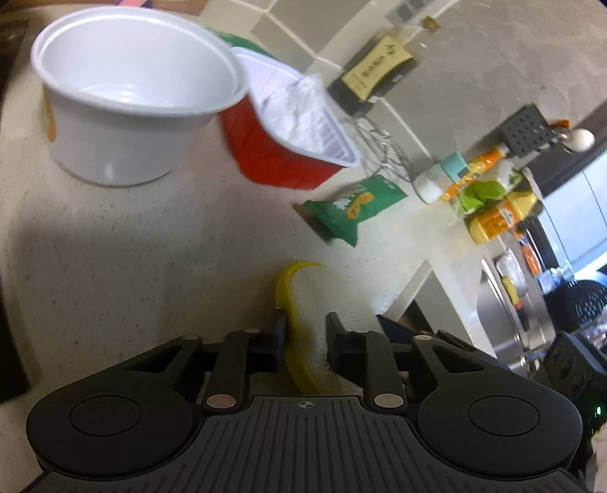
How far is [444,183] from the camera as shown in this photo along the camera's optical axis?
48.0cm

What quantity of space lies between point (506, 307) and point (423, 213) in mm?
547

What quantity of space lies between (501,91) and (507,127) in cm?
7.8

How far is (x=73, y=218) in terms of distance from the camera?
0.121 meters

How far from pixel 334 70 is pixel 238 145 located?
0.357 meters

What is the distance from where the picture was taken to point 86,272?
0.114 m

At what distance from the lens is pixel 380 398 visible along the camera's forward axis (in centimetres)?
6.1

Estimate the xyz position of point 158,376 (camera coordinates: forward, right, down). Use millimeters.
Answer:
(65, -40, 34)

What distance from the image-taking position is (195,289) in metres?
0.153

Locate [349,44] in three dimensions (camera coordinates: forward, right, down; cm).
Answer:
(41.4, 8.1, -38.1)

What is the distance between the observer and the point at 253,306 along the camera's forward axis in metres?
0.175

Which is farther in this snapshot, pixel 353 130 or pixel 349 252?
pixel 353 130

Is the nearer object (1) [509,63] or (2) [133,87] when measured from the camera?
(2) [133,87]

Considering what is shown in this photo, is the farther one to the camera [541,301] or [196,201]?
[541,301]

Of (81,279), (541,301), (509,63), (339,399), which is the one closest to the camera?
(339,399)

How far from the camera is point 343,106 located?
1.588 ft

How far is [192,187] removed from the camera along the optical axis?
0.625ft

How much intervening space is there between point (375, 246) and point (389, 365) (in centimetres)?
24.1

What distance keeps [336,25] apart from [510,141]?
40.6cm

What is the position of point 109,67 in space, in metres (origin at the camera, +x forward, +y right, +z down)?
(0.153, -0.161, -0.152)

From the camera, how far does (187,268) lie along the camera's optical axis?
157 mm

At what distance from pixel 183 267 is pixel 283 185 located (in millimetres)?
128

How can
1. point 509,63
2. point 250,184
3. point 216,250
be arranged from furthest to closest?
point 509,63 → point 250,184 → point 216,250
